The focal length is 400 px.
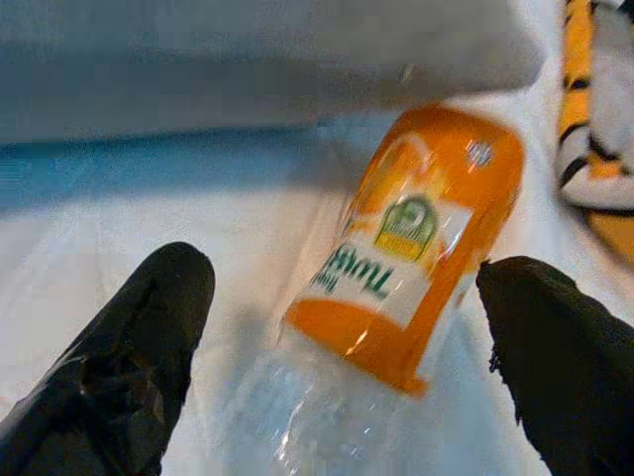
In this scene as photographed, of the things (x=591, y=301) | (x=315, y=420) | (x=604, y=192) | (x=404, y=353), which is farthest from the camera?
(x=604, y=192)

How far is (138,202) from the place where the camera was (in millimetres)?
177

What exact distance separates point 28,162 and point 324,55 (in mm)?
150

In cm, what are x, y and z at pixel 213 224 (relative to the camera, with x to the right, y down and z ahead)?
(-4.6, -0.5, 17.6)

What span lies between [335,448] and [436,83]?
130 millimetres

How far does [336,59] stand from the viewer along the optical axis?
11.7cm

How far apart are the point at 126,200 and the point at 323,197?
88mm

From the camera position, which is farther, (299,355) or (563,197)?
(563,197)

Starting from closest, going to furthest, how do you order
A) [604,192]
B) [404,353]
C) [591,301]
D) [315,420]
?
[591,301]
[404,353]
[315,420]
[604,192]

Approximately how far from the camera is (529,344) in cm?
8.3

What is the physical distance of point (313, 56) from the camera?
0.115m

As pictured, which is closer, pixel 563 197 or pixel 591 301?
pixel 591 301

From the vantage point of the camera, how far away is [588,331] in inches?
2.63

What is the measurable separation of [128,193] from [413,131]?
0.411ft

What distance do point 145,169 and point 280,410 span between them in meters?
0.121

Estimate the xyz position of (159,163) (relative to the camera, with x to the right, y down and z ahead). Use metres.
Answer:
(-0.073, -0.034, 0.186)

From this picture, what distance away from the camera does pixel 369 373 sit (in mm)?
118

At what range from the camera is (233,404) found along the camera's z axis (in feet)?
0.474

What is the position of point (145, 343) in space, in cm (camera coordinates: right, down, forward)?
(-2.9, 1.8, 6.8)

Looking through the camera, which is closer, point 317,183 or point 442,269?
point 442,269

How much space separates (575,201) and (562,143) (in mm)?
36

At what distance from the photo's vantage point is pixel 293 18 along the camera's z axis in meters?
0.101

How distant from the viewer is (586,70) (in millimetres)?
213
